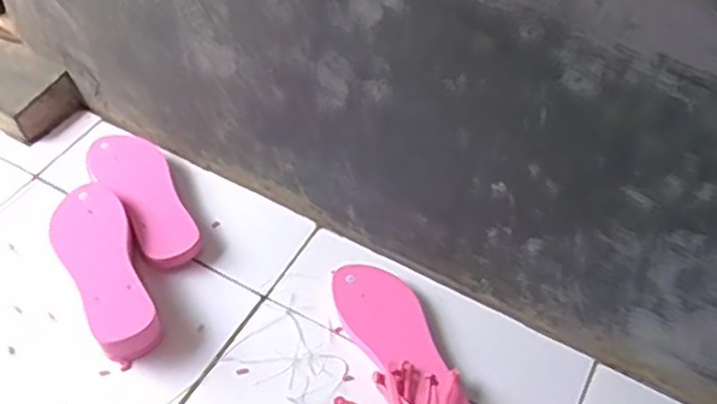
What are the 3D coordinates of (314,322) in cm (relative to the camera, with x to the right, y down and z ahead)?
(-5.4, 14.9, 88.4)

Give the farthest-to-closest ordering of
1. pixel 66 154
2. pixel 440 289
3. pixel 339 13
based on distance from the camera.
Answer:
1. pixel 66 154
2. pixel 440 289
3. pixel 339 13

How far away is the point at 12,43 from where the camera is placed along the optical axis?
1078 mm

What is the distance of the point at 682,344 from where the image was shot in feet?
2.561

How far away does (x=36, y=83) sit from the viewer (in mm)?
1053

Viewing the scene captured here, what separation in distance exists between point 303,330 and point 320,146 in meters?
0.228

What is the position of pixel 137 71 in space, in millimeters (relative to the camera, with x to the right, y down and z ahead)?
(-303, -179, 984)

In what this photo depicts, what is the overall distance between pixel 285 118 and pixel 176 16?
0.589ft

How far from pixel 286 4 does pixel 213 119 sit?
9.86 inches

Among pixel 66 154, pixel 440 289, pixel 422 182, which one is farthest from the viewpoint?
pixel 66 154

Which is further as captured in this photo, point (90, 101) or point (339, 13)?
point (90, 101)

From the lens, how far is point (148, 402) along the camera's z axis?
81.1 centimetres

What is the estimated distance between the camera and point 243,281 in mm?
925

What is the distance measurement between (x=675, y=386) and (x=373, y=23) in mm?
539

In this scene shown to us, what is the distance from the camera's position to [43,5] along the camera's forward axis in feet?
3.221

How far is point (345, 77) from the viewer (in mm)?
789

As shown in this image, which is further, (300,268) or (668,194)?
(300,268)

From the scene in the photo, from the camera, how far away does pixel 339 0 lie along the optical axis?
72.6cm

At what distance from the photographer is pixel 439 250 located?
888 millimetres

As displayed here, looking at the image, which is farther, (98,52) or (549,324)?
(98,52)

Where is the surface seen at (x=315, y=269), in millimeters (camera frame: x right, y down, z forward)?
(-56, 89, 937)

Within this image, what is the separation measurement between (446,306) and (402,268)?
2.91 inches
